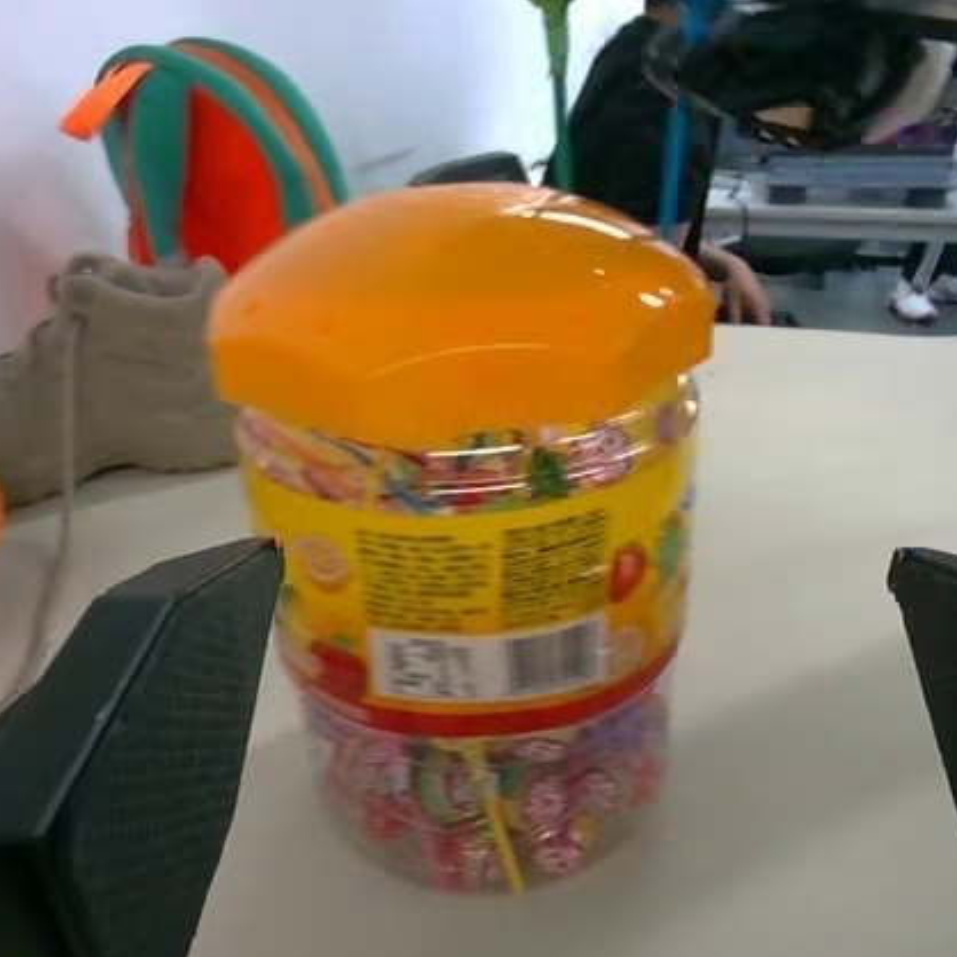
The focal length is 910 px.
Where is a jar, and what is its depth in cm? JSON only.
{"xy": [465, 536], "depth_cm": 22.3}
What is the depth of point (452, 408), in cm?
20.7
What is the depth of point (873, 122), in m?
0.293
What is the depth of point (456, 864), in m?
0.289
